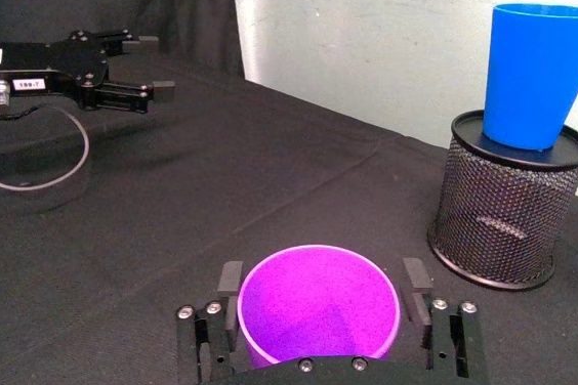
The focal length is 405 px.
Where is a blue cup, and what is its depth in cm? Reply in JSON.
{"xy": [539, 74], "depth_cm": 22.5}
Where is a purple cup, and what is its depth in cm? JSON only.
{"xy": [317, 303], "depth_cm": 16.9}
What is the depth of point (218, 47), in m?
1.013
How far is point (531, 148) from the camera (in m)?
0.250
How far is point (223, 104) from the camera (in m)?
0.588
